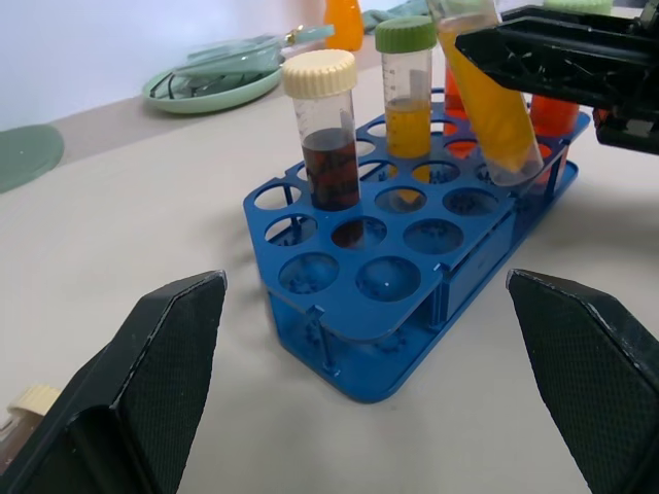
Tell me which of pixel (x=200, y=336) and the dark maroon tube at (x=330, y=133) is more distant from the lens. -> The dark maroon tube at (x=330, y=133)
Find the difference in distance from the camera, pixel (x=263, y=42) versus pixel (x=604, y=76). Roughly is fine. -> 383 millimeters
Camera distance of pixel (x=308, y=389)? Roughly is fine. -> 190 millimeters
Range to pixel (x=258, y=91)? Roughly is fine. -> 512 millimeters
